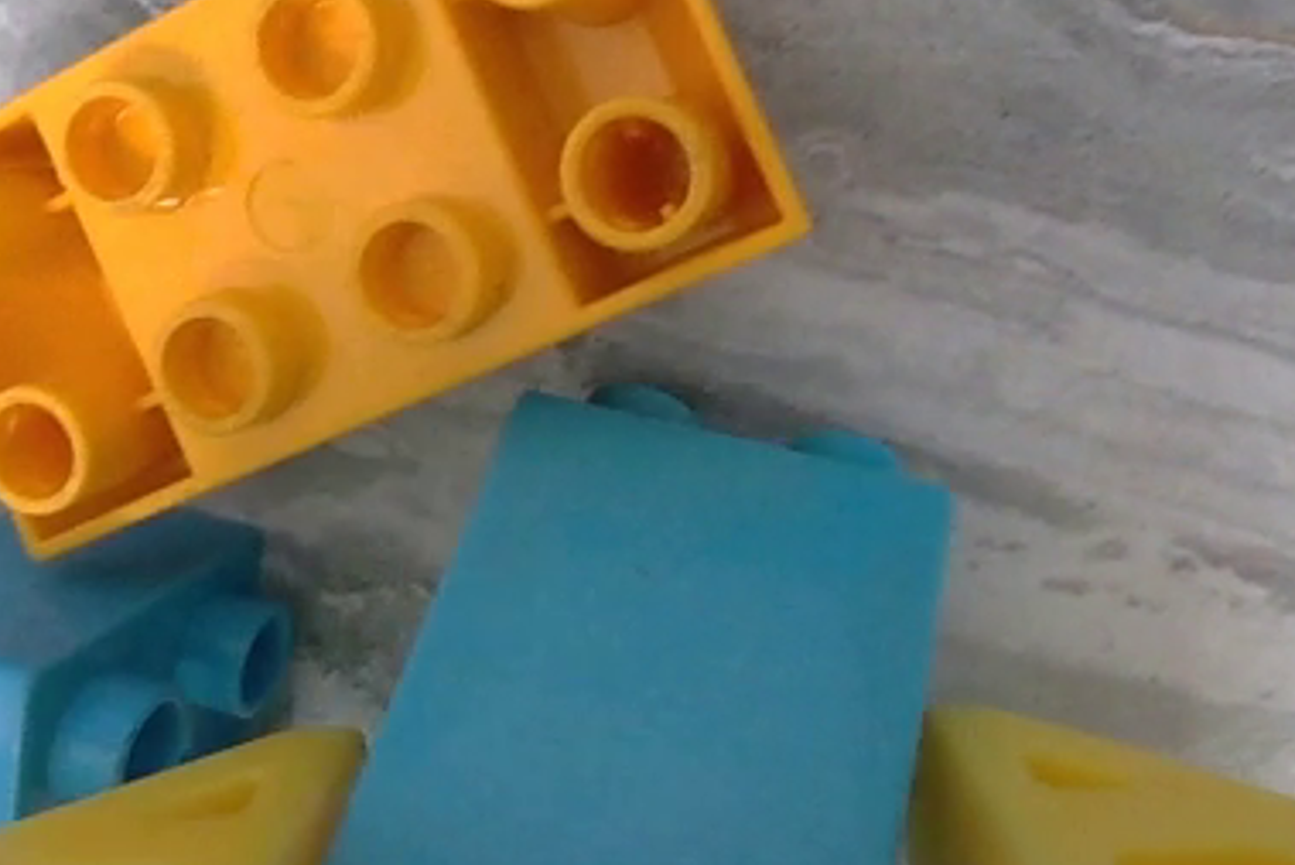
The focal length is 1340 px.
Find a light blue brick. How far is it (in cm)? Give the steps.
Position in the image: (674, 617)
Edges: (389, 704), (906, 801)
Apparent span = sqrt((906 - 389)^2 + (801 - 704)^2) = 526 px
Actual span ≈ 3.1 cm
Depth = focal length * actual span / apparent span = 1340 * 3.1 / 526 = 7.9 cm
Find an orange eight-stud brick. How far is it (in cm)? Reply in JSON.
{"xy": [333, 155], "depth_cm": 8.9}
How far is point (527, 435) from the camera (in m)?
0.09
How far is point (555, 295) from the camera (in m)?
0.09
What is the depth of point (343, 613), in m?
0.12
